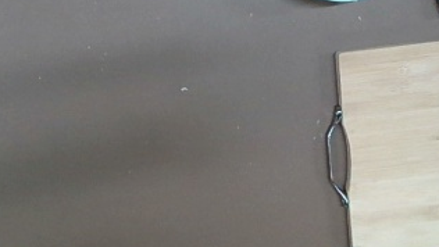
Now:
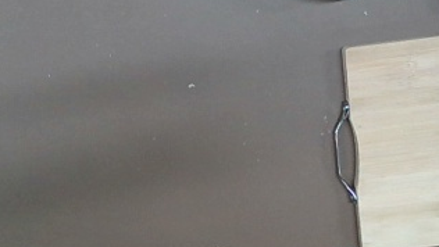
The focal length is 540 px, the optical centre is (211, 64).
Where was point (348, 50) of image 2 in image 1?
[341, 55]
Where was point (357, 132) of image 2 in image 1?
[349, 136]
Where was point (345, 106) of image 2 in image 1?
[337, 110]
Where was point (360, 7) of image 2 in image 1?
[354, 12]
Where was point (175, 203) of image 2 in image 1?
[167, 206]
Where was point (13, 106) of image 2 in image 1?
[3, 108]
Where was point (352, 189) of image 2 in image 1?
[343, 193]
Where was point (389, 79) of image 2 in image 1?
[382, 84]
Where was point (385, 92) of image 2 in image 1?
[378, 97]
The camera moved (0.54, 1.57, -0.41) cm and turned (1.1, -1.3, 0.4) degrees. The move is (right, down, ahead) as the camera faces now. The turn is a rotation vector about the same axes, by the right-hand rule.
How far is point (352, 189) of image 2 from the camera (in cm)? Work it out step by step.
In image 1: (343, 193)
Lens distortion: small
With the camera's turn undone = (343, 193) rotated by (-1.1, 1.3, -0.4) degrees = (358, 204)
Parallax in y = 204 - 189 = 15 px
Pixels from centre = 204 - 64 = 140 px
Depth = (focal length * move down - pixels from centre * move ahead) / parallax = (540 * 1.57 - 140 * (-0.41)) / 15 = (847.8 - (-57.4)) / 15 = 905.2 / 15 = 60.3 cm
